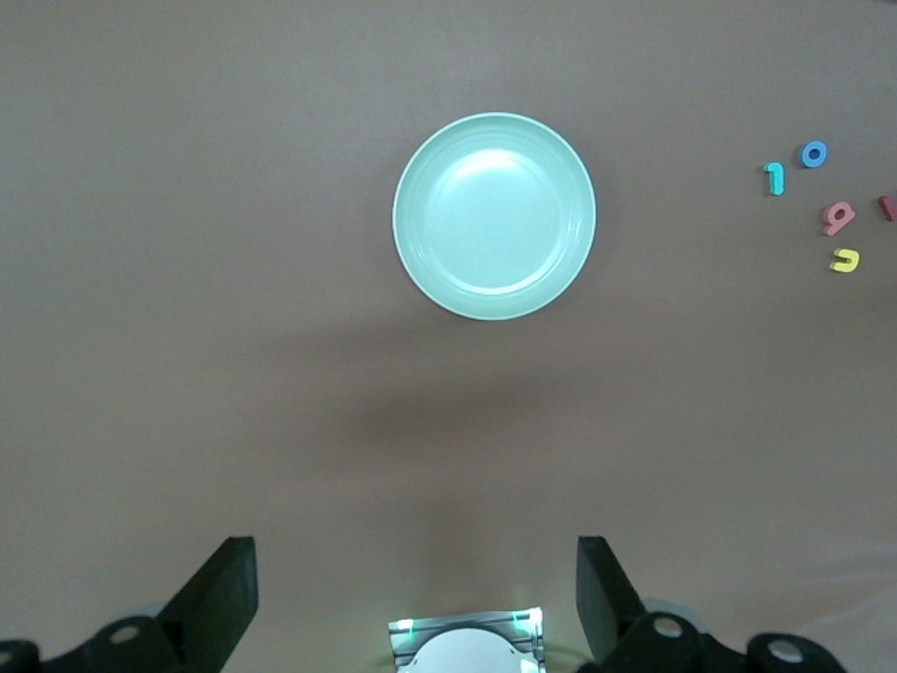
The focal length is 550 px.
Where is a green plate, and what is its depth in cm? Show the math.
Pixel: (494, 209)
Edge pixels: (495, 112), (495, 318)
Span in the image = 318 - 112 = 206 px
True span ≈ 19.7 cm
Depth = focal length * true span / span in the image = 550 * 19.7 / 206 = 52.6 cm
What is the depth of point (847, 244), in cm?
57.2
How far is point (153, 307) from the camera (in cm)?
56.1
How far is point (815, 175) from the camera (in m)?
0.55
